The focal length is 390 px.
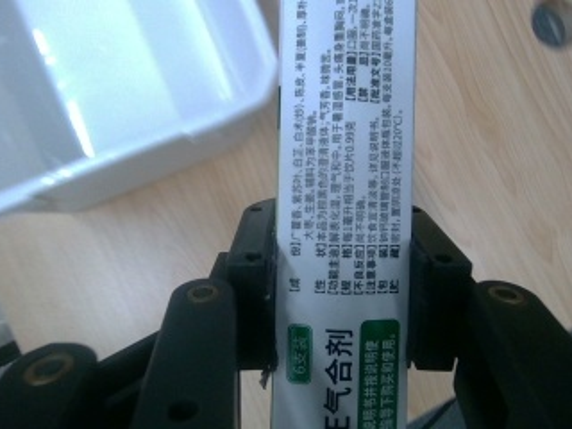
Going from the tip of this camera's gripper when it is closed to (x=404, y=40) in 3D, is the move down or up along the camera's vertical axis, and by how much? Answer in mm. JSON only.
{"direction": "up", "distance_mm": 45}

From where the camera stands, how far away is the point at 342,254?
0.278 ft

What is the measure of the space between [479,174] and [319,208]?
0.967ft

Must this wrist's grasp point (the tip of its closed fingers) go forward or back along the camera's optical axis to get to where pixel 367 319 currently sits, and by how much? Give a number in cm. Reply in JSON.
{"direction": "back", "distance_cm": 2.8}

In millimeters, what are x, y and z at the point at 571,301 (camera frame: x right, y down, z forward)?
(253, 77, 337)

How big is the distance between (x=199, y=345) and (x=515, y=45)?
392 millimetres

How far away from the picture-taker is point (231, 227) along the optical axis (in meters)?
0.306

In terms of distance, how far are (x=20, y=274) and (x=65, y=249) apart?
0.036m

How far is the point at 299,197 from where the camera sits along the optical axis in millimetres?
85

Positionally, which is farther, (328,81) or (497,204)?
(497,204)

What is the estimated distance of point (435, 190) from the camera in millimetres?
326

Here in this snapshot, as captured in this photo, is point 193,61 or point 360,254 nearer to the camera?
point 360,254

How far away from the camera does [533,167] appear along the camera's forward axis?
13.26 inches

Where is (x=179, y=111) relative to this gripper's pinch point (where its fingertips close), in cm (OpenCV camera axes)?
(-9.4, -8.7, 19.2)

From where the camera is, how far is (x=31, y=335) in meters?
0.286

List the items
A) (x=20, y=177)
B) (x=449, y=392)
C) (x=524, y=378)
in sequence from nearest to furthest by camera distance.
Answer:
(x=524, y=378)
(x=20, y=177)
(x=449, y=392)

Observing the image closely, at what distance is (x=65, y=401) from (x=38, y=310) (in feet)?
0.932

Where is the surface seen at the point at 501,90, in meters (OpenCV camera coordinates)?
(0.189, -0.109, 0.336)

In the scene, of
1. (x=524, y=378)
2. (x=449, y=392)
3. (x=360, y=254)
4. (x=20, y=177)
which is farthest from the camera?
(x=449, y=392)

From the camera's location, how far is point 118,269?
0.295m

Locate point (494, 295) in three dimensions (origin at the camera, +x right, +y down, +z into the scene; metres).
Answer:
(0.040, 0.015, 0.073)

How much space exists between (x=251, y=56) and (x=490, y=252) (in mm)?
260

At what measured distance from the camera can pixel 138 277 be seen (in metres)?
0.297

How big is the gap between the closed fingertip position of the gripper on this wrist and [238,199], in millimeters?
202

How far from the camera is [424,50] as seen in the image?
1.077ft

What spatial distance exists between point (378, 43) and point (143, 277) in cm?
26.2

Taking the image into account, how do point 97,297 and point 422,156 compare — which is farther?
point 422,156
